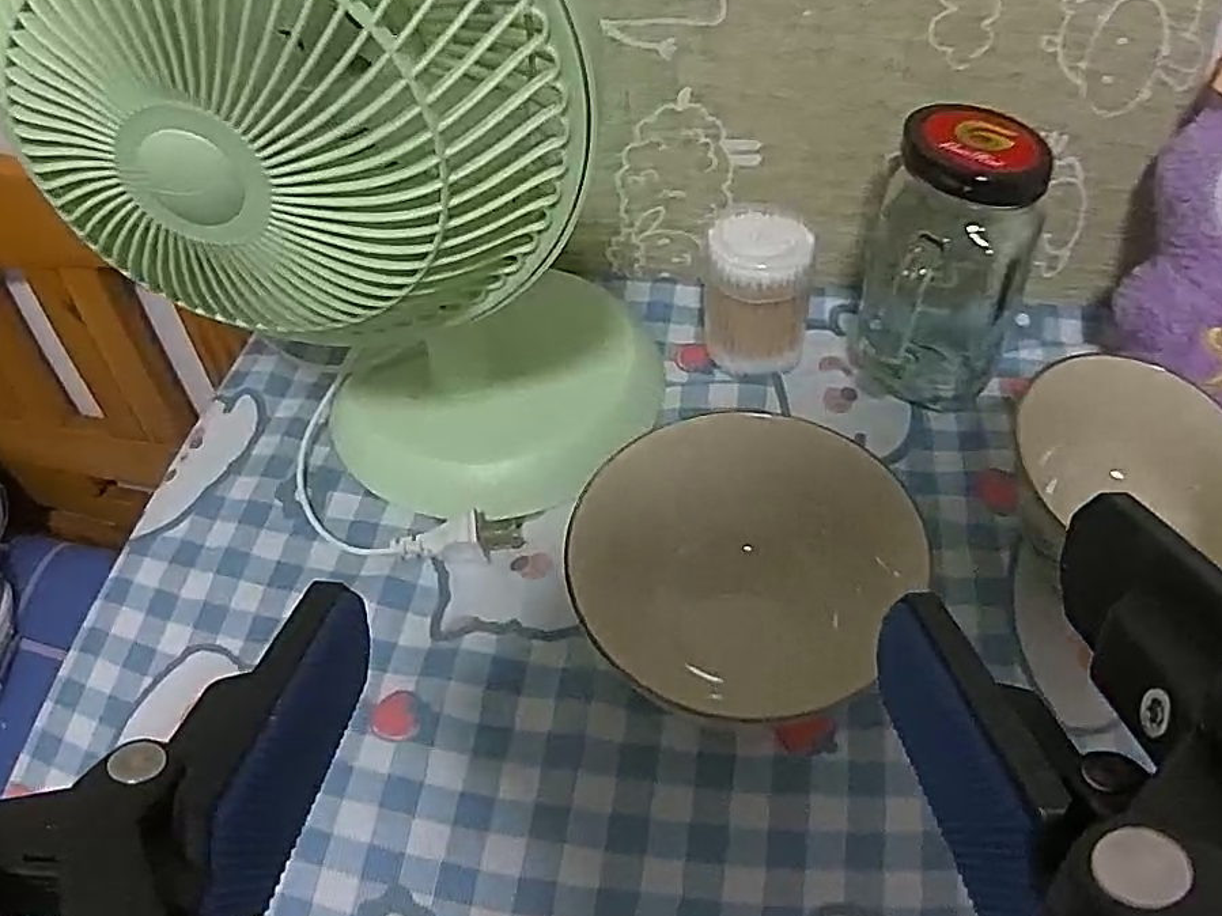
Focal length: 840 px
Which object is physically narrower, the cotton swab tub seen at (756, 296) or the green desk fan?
The cotton swab tub

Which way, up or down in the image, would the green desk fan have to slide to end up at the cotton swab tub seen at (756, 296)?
Down

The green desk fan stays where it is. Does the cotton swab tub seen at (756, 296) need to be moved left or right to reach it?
Left

